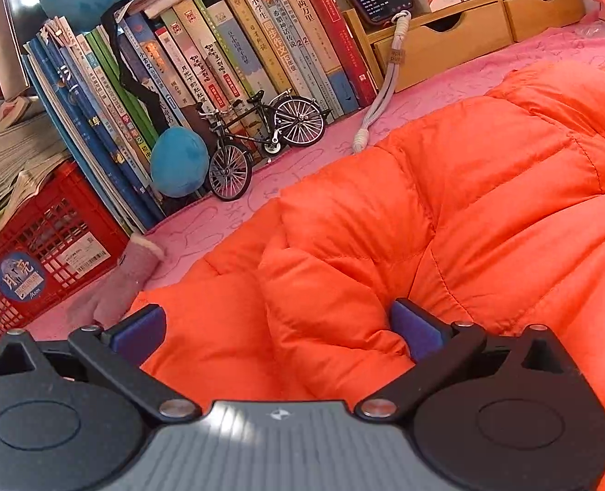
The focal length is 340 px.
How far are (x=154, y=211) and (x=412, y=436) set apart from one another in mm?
394

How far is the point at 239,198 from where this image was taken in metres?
0.366

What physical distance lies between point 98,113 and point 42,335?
0.289 m

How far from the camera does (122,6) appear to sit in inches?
10.93

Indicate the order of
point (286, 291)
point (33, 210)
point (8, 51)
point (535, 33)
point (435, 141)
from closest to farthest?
point (286, 291)
point (435, 141)
point (8, 51)
point (33, 210)
point (535, 33)

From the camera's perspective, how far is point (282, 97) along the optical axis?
15.68 inches

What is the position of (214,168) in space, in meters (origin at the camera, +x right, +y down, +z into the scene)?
(-0.101, -0.089, 0.382)

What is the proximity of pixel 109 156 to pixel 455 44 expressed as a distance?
458 millimetres

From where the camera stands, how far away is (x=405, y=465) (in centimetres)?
4.6

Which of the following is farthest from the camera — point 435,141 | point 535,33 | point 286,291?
point 535,33

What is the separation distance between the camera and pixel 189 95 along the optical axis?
36.0 cm

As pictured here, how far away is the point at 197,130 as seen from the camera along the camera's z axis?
0.379m

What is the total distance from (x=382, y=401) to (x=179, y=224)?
0.352 metres

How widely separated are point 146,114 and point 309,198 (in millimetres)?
288

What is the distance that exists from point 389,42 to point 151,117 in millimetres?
290

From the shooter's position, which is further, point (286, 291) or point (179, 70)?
point (179, 70)

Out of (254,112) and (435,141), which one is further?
(254,112)

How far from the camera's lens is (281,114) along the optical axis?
15.29 inches

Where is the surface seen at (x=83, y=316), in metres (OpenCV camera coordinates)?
(-0.214, 0.074, 0.284)

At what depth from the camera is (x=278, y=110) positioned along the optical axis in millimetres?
384

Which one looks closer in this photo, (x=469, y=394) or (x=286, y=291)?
(x=469, y=394)

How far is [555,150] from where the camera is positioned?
0.129 m

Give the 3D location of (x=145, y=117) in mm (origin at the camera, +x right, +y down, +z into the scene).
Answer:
(-178, -145, 343)
